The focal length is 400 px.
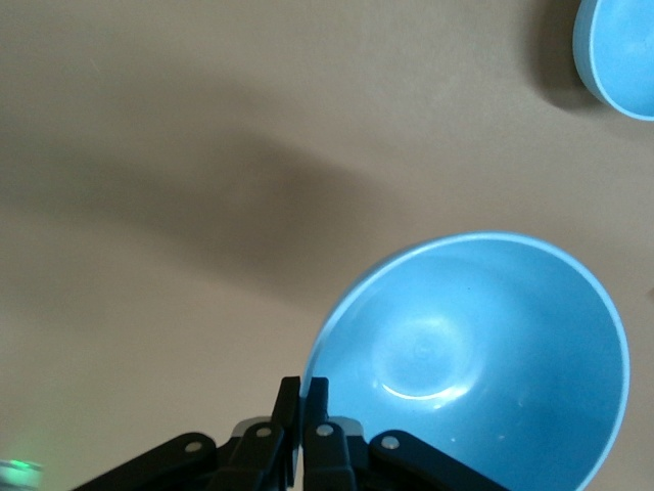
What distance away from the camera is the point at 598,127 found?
343 mm

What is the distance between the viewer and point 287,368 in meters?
0.430

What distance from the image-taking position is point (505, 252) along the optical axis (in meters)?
0.174

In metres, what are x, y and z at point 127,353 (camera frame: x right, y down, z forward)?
(-0.210, 0.107, 0.406)

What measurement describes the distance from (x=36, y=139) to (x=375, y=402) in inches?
12.88

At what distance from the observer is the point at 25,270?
360 millimetres

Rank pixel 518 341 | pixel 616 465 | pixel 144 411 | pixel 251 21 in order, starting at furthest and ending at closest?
pixel 616 465, pixel 144 411, pixel 251 21, pixel 518 341

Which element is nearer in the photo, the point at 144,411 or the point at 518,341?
the point at 518,341

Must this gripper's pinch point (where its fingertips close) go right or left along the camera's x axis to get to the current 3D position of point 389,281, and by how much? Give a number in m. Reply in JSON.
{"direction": "right", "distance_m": 0.038}

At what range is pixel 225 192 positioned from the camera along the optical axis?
0.343 meters

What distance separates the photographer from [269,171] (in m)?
0.338

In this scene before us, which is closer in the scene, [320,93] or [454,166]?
[320,93]

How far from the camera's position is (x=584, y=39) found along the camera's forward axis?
0.907 feet

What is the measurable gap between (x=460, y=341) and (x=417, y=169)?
7.44 inches

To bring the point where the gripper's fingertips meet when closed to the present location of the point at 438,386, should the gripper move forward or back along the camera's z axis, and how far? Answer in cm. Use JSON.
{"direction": "forward", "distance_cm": 4.0}

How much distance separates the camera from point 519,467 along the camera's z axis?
0.574ft

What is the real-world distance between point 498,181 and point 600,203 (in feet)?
0.353

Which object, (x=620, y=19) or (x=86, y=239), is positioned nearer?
(x=620, y=19)

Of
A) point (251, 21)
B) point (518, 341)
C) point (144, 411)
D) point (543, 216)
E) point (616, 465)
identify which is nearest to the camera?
point (518, 341)

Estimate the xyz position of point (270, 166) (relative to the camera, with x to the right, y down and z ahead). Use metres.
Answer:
(-0.051, -0.071, 0.336)

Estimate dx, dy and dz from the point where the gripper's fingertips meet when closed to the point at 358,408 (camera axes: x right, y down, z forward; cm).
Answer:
(2.4, 1.4, 2.5)

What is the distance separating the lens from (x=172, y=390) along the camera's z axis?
1.414 feet

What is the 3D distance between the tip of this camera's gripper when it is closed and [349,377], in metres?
0.030

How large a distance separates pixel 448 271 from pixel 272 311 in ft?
0.811

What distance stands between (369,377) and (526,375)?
74 millimetres

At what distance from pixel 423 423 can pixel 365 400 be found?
3.5 cm

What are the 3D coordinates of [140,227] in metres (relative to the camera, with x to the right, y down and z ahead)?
(-0.169, -0.020, 0.351)
